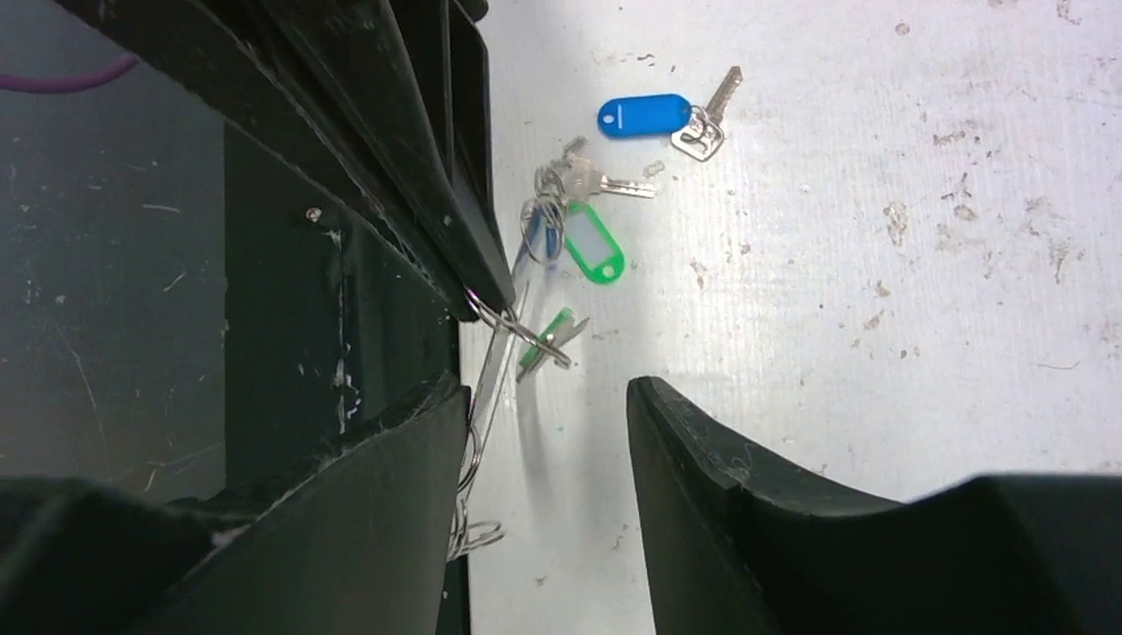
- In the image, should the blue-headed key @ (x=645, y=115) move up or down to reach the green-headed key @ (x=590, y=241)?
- down
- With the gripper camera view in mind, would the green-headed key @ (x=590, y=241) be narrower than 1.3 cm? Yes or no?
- no
